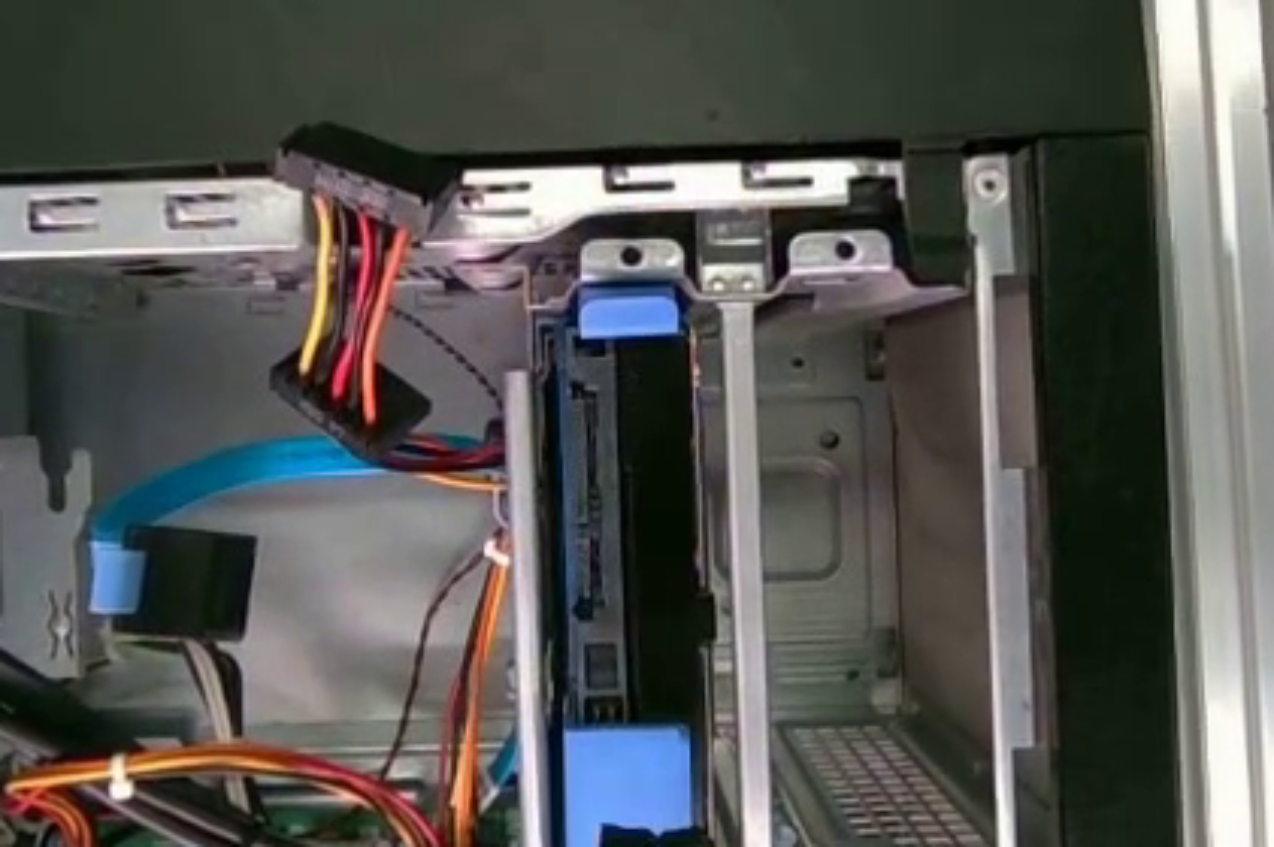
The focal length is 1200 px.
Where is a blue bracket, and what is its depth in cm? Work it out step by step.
Pixel: (624, 797)
Endpoints: (564, 806), (694, 806)
Span in the image = 694 - 564 = 130 px
Real span ~ 2.2 cm
Distance = focal length * real span / span in the image = 1200 * 2.2 / 130 = 20.3 cm
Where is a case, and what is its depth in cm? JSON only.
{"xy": [379, 34], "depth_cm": 18.7}
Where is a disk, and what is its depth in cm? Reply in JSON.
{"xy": [633, 546], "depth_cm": 20.6}
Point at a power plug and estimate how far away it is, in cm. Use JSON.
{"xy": [358, 195], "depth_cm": 17.2}
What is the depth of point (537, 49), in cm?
18.7
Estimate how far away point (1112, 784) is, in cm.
18.5
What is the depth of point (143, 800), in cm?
26.9
